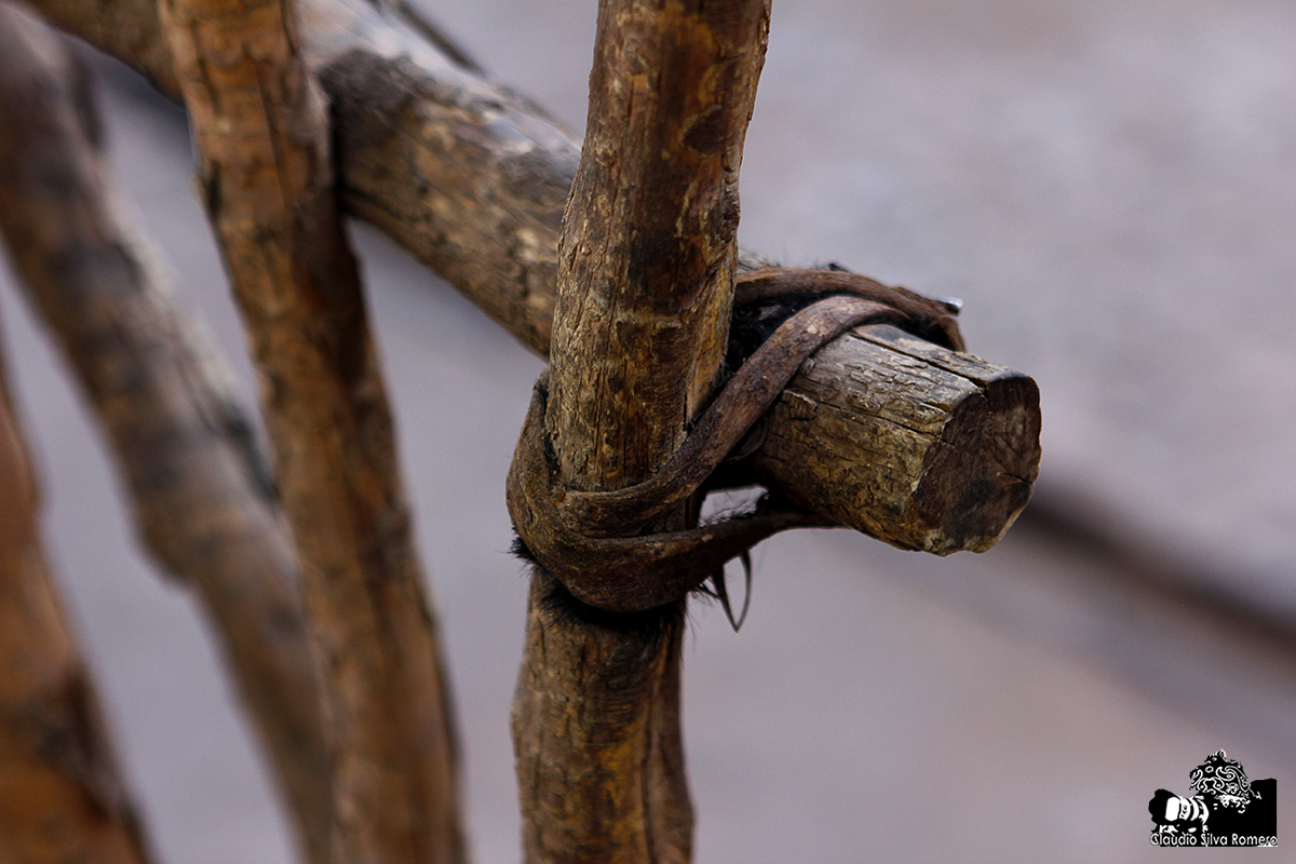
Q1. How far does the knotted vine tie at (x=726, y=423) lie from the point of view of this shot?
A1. 45.6cm

